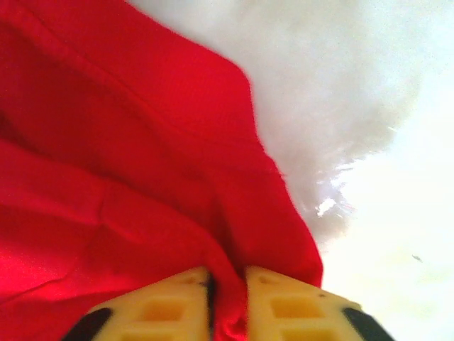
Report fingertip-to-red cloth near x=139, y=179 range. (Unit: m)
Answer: The Euclidean distance from the gripper fingertips to the red cloth near x=139, y=179 is 0.044 meters.
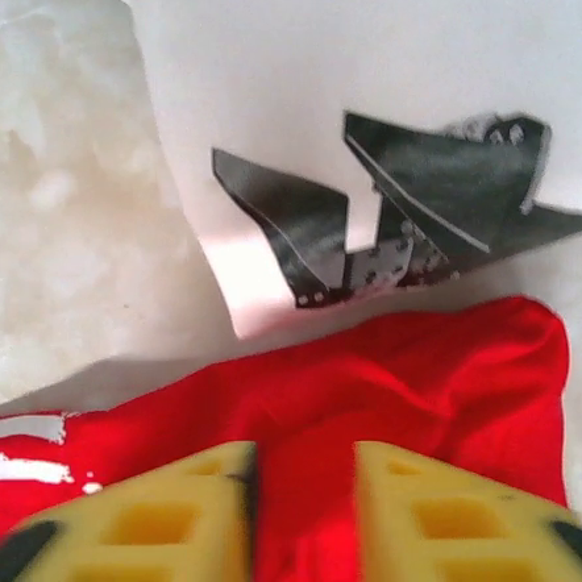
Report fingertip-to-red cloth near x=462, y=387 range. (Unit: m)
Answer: The Euclidean distance from the gripper fingertips to the red cloth near x=462, y=387 is 0.103 meters.
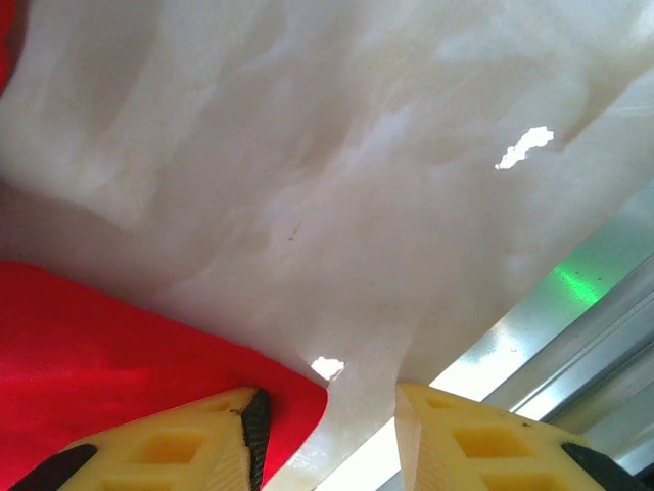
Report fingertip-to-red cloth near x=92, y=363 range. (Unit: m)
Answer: The Euclidean distance from the gripper fingertips to the red cloth near x=92, y=363 is 0.053 meters.
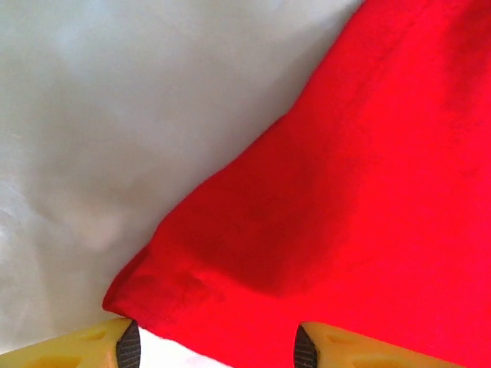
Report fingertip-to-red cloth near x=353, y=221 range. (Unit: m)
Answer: The Euclidean distance from the gripper fingertips to the red cloth near x=353, y=221 is 0.053 meters.
